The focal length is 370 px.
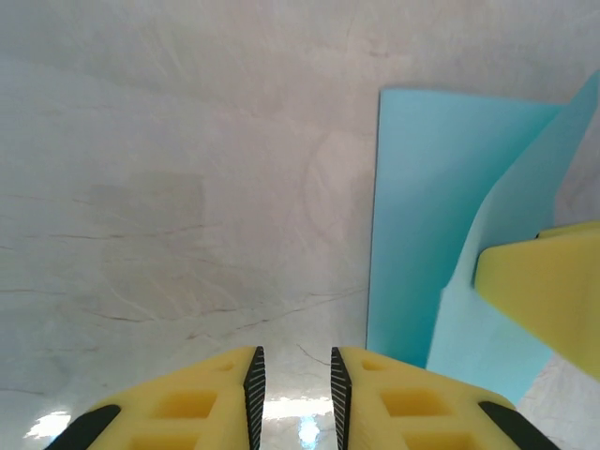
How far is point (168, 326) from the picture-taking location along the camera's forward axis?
106mm

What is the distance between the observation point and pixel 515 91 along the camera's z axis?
149 mm

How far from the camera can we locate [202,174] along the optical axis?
0.107 metres

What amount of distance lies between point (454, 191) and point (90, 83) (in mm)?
125

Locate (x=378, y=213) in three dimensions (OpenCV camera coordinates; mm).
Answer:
(29, -5, 129)

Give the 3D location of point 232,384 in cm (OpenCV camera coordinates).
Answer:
(-1.2, 3.0, 7.0)

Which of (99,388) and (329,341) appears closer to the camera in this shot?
(99,388)

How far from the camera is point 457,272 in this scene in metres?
0.129

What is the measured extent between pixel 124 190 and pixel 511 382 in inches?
6.51

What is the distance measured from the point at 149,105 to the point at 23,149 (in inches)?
1.29

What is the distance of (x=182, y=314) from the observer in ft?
0.352

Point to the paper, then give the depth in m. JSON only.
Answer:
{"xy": [412, 216], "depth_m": 0.134}

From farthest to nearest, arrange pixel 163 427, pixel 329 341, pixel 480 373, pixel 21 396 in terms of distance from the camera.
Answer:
pixel 480 373 > pixel 329 341 > pixel 21 396 > pixel 163 427

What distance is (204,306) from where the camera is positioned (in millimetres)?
109

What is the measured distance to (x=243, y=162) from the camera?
11.2 cm

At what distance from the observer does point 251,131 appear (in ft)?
0.367

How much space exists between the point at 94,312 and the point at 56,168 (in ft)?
0.129

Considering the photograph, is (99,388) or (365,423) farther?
(99,388)
